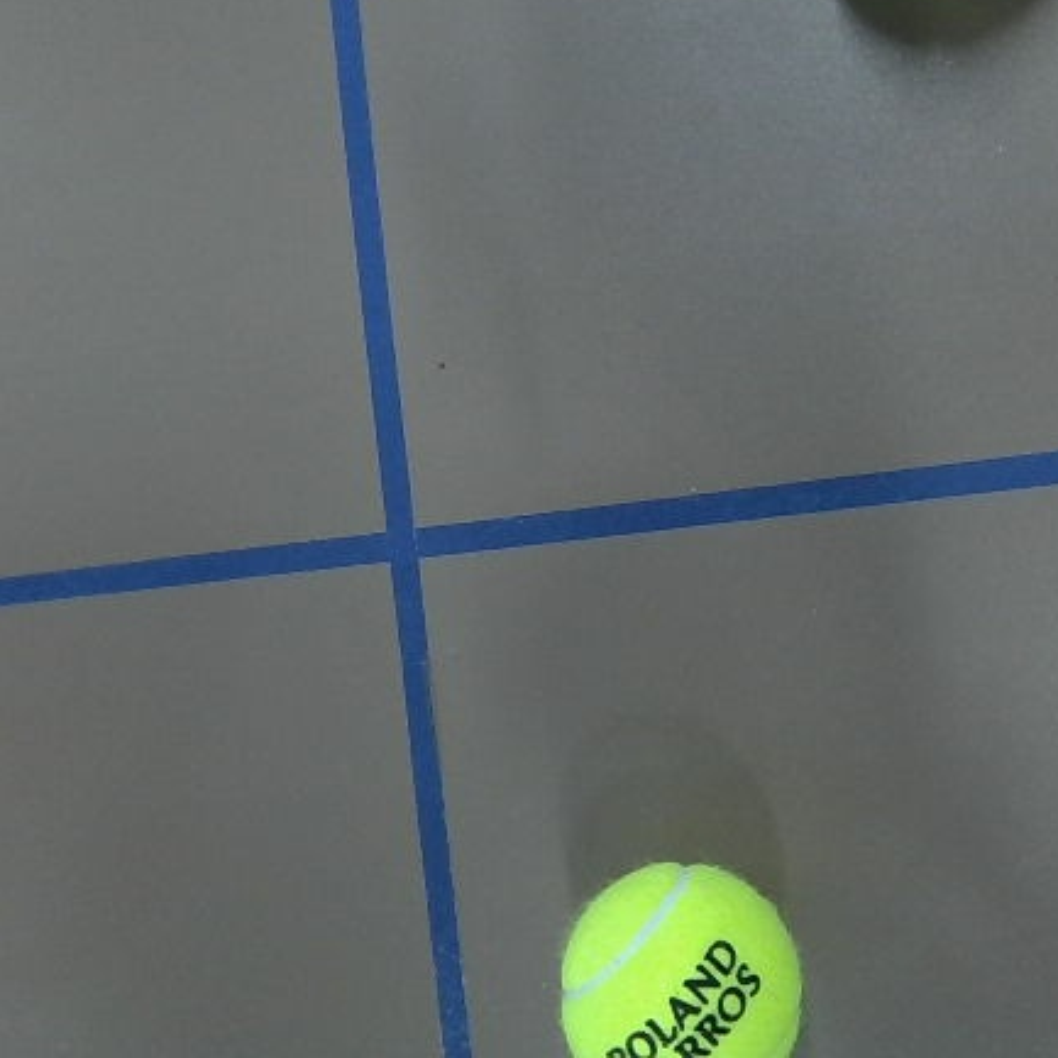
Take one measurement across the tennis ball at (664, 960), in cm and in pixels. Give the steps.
Physical size ≈ 6.6 cm
Edges: (563, 960), (797, 960)
Apparent size = 797 - 563 = 234 px
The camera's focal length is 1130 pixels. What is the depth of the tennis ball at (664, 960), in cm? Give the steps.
Distance = focal length × physical size / apparent size = 1130 × 6.6 / 234 = 31.9 cm
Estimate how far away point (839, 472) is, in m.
0.351
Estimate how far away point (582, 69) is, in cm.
36.5
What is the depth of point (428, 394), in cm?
37.6
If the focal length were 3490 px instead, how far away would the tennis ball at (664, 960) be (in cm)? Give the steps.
Distance = focal length × physical size / apparent size = 3490 × 6.6 / 234 = 98.4 cm
